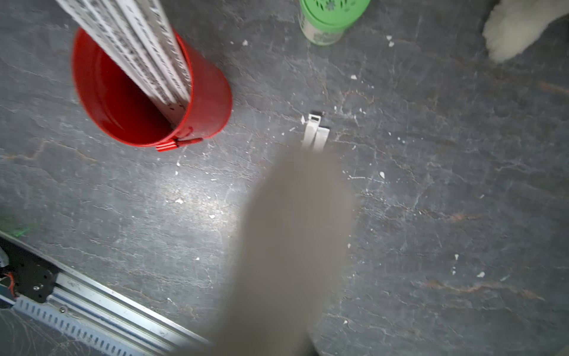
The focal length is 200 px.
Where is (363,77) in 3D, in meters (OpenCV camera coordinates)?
(0.109, -0.114, 0.243)

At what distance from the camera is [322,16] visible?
7.45 inches

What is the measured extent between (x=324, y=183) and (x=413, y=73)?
0.162 meters

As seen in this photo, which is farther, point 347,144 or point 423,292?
point 423,292

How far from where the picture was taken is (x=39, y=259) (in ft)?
1.071

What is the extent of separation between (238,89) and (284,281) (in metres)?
0.270

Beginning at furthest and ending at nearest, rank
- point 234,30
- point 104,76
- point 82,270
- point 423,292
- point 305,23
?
point 82,270, point 423,292, point 234,30, point 305,23, point 104,76

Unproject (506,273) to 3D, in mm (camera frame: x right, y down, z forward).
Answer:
(334, 127, 286)

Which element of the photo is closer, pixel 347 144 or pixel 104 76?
pixel 104 76

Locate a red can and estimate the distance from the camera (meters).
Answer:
(212, 101), 0.191 meters

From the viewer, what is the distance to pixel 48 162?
0.959 ft

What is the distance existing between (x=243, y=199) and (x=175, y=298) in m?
0.202

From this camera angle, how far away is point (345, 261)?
0.297 meters

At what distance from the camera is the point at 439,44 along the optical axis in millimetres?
230

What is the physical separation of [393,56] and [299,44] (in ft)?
0.367

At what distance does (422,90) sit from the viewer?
0.793ft

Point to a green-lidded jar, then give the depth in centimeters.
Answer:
[329,18], 18.9 centimeters

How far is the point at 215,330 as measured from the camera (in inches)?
13.33

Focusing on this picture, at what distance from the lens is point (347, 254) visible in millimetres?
294
